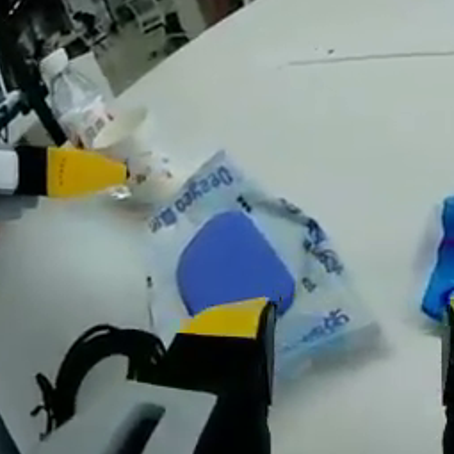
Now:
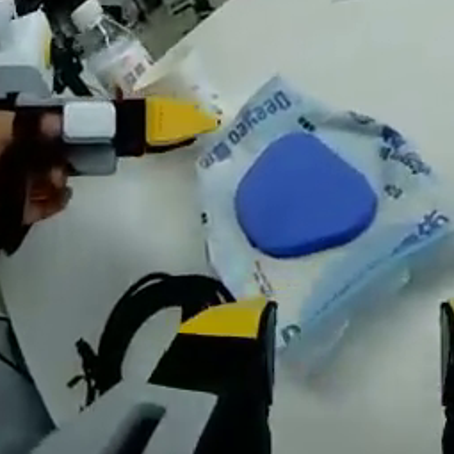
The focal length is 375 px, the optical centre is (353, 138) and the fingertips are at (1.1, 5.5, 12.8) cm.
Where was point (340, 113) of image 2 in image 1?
[273, 198]
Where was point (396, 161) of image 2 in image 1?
[314, 257]
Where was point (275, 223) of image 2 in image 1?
[209, 296]
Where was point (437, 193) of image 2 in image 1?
[343, 292]
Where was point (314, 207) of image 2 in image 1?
[241, 288]
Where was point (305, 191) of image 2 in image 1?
[236, 270]
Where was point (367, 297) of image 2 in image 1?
[274, 377]
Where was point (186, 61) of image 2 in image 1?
[142, 125]
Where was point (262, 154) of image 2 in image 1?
[204, 226]
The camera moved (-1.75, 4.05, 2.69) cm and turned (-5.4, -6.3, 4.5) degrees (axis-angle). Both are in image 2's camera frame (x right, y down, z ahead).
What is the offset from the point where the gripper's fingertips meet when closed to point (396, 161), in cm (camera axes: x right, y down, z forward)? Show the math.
Match in image 1: (314, 257)
Lens distortion: too large to triangulate
Estimated depth ≈ 20.7 cm
Right of the camera = (x - centre x) × depth / focal length = (396 - 353) × 20.7 / 375 = 2.4 cm
Down from the camera = (y - centre y) × depth / focal length = (161 - 138) × 20.7 / 375 = 1.3 cm
From the fingertips = (right, down, depth) - fingertips = (2.4, 1.3, 20.7) - (1.1, 5.5, 12.8) = (1.3, -4.2, 7.9) cm
Between the fingers? no
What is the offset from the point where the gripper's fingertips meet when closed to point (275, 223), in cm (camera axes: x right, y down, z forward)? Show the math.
Match in image 1: (209, 296)
Lens distortion: too large to triangulate
Estimated depth ≈ 20.5 cm
Right of the camera ≈ -4.4 cm
Down from the camera ≈ 4.8 cm
From the fingertips = (right, down, depth) - fingertips = (-4.4, 4.8, 20.5) - (1.1, 5.5, 12.8) = (-5.5, -0.7, 7.7) cm
Between the fingers? no
